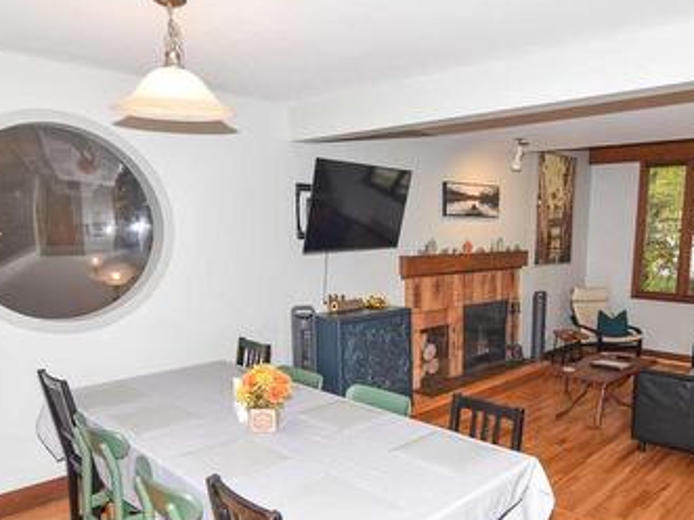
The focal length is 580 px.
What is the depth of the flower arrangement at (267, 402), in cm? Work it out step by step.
Opposite edges: (263, 363), (263, 432)
Physical span ≈ 29.5 cm
Span in pixels = 432 − 363 = 69 px
Depth = focal length × physical span / span in pixels = 580 × 29.5 / 69 = 248.0 cm
